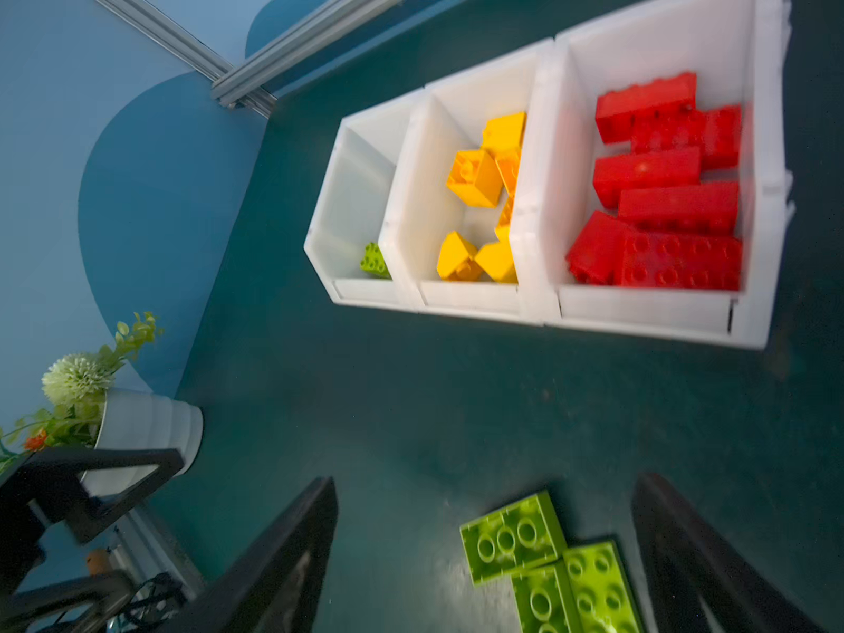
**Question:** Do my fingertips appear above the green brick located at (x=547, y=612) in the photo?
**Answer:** yes

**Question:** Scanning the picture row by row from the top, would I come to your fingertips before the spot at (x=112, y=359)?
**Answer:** no

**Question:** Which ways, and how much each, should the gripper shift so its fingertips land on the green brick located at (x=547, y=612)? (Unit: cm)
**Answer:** right by 4.7 cm / down by 16.4 cm / forward by 4.5 cm

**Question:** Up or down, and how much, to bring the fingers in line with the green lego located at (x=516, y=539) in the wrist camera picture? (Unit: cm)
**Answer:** down by 14.7 cm

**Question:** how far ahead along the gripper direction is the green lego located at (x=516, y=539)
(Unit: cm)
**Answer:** 7.4 cm

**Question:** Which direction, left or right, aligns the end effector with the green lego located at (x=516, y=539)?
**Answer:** right

